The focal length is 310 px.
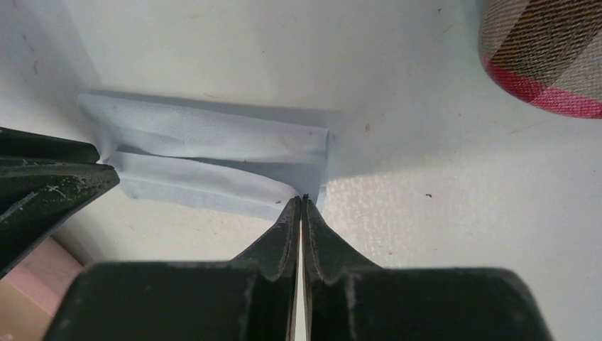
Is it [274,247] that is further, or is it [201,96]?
[201,96]

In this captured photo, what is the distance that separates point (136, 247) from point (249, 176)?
0.118m

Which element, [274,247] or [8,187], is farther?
[8,187]

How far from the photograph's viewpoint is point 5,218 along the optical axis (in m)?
0.131

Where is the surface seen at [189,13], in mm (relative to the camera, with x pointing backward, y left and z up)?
(-133, 50, 69)

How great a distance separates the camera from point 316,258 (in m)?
0.079

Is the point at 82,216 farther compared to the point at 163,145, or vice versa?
the point at 82,216

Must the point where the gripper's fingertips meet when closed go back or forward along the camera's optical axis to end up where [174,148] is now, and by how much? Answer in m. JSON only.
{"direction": "forward", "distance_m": 0.020}

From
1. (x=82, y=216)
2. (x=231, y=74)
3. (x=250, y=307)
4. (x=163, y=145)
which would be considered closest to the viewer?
(x=250, y=307)

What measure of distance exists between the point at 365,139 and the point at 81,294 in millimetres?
127

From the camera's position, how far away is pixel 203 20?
134 millimetres

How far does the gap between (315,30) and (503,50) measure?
69mm

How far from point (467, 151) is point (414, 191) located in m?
0.030

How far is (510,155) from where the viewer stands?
133 mm

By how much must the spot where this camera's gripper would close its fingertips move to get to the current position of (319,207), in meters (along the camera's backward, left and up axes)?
(-0.018, -0.010, -0.003)

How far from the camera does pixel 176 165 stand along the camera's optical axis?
0.572 feet

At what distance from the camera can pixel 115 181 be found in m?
0.169

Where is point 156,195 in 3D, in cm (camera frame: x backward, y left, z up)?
(-19.0, 9.2, -1.6)

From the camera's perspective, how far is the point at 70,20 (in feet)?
0.482

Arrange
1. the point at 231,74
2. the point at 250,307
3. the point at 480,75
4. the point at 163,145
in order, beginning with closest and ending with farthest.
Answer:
the point at 250,307
the point at 480,75
the point at 231,74
the point at 163,145

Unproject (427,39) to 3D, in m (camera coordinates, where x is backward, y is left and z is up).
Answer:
(-0.119, -0.048, 0.051)

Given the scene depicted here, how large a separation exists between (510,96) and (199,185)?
15.8cm

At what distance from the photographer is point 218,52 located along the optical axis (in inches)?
5.48

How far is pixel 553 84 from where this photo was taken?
3.52 inches

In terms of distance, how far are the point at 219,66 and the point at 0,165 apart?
9.6 centimetres

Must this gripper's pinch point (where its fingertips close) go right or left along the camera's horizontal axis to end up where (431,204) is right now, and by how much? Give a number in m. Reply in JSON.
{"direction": "right", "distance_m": 0.066}

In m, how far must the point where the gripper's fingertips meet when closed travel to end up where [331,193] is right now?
0.021
